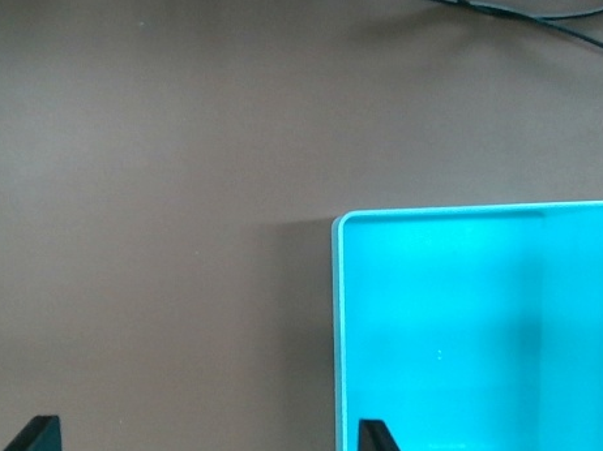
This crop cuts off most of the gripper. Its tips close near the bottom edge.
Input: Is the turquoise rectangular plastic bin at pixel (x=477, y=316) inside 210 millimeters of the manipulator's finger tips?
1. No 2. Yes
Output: 1
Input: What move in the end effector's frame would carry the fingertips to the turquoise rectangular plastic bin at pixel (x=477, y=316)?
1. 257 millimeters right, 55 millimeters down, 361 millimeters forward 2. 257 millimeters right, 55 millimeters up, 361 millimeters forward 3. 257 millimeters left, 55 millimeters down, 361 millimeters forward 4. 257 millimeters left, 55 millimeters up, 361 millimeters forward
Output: 1
